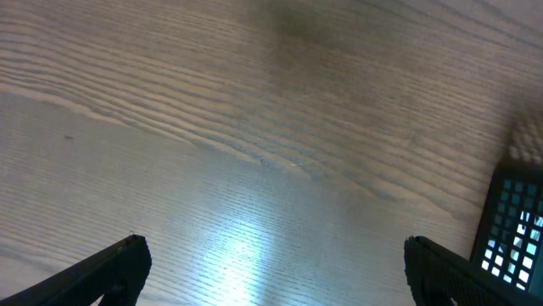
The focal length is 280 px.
Tell me the distance from the viewpoint to the spot at (401,45). Round it.
From where the picture was taken, the spot at (401,45) is about 29 cm away.
Camera distance of the spot at (16,174)? Round it.
As far as I can tell, the spot at (16,174) is 32 cm from the camera.
Camera distance of the spot at (223,95)? Round it.
From the viewpoint of this photo, the spot at (223,95) is 31 cm away.
The spot at (232,136) is how far from the camera? Round it.
Looking through the camera, the spot at (232,136) is about 31 cm away.
How far is the spot at (482,69) from where the picture was taken? Round it.
From the lens, the spot at (482,69) is about 29 cm away.
What is the direct line distance between the spot at (16,174) and the spot at (482,69)? Round it.
The actual distance between the spot at (16,174) and the spot at (482,69) is close to 54 cm.
How far are the spot at (232,136) and the spot at (223,95) from each other? Round it.
distance from the spot at (232,136) to the spot at (223,95) is roughly 5 cm
